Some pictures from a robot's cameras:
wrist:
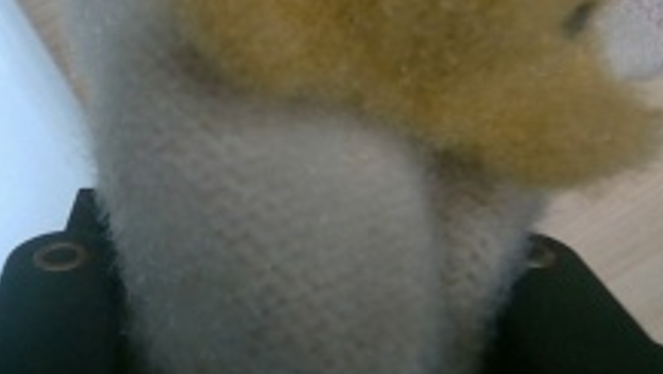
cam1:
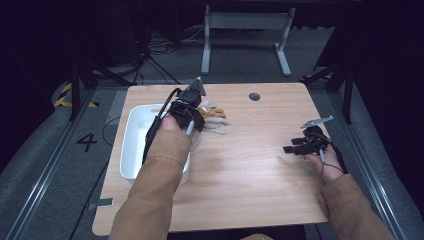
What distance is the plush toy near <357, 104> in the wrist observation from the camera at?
6.9 centimeters

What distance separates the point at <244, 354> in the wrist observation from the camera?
6.5 centimeters

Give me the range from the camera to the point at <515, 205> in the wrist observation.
7.6 centimeters

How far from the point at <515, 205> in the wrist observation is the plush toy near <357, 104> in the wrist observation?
2.1 centimeters

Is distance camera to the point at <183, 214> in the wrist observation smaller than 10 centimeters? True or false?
true

